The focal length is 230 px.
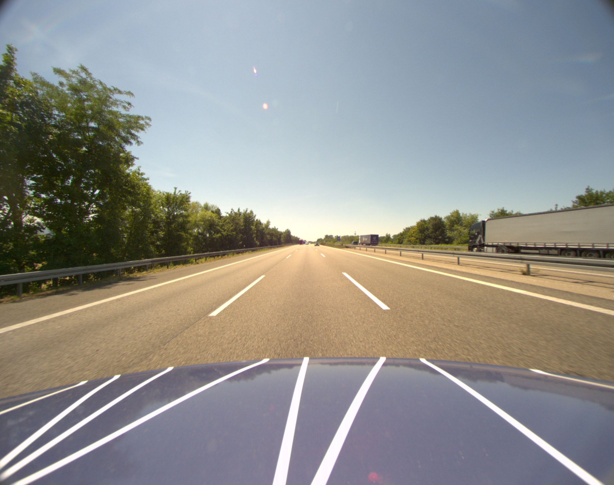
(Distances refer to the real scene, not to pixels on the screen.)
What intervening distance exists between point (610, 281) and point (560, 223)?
578 inches

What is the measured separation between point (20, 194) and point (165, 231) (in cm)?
1188

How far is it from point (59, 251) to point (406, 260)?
807 inches

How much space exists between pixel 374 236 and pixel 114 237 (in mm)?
64981

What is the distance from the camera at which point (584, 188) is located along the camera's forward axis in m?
25.2

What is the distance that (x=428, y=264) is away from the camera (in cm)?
1382

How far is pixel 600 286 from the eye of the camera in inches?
274

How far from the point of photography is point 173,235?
21.3 m

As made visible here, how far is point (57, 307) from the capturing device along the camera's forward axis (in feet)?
21.6

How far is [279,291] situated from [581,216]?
75.8 feet

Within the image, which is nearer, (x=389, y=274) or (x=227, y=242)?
(x=389, y=274)

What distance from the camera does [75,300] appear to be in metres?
7.33

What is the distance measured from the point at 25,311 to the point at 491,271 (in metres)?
16.7

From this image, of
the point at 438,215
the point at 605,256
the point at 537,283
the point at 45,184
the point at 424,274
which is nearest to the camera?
the point at 537,283

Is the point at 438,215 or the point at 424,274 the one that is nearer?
the point at 424,274

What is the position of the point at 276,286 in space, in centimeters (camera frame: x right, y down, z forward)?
(-119, 168, 863)

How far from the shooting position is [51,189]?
11680 mm

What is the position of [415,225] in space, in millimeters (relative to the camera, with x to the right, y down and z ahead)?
(32179, -4889, 67126)

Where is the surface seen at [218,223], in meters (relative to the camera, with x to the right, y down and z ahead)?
(-14.70, -3.07, 37.57)

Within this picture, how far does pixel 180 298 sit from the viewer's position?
714 cm

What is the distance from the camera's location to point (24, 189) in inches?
408

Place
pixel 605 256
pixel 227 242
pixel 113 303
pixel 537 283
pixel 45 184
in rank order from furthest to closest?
pixel 227 242
pixel 605 256
pixel 45 184
pixel 537 283
pixel 113 303

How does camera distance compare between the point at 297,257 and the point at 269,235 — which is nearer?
the point at 297,257
